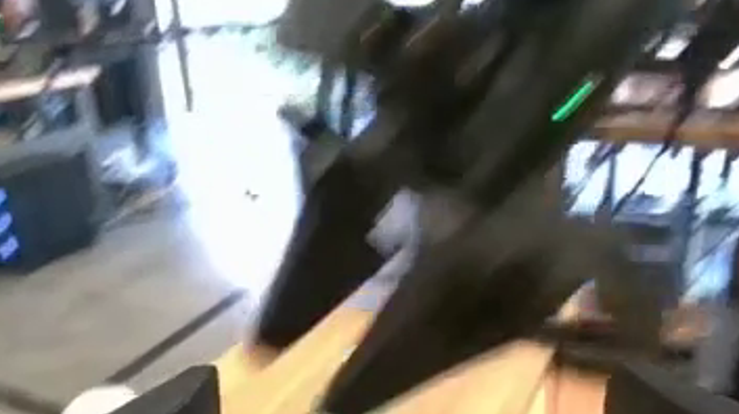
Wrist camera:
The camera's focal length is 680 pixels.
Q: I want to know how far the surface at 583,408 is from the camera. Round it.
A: Roughly 0.6 meters from the viewpoint.
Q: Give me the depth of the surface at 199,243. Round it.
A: About 3.4 meters from the camera.
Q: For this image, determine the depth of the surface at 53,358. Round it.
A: Approximately 2.4 meters.
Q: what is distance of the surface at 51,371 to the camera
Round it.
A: The camera is 2.3 meters from the surface at 51,371.
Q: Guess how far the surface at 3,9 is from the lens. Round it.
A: It's roughly 3.6 meters from the lens.
